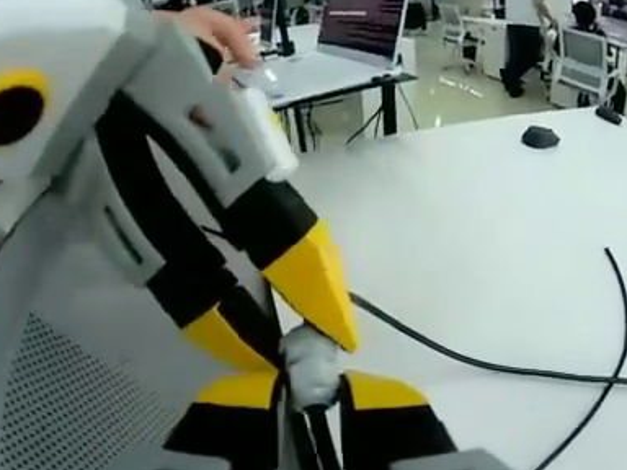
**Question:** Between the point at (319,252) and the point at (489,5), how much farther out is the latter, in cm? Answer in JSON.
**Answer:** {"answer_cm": 360.7}

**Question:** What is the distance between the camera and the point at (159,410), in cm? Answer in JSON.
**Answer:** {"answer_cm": 27.5}

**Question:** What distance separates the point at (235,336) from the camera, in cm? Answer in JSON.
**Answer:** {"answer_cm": 11.7}

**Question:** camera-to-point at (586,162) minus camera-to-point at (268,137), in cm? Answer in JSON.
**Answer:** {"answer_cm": 43.3}

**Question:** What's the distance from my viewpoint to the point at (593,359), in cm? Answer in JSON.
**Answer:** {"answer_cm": 24.8}

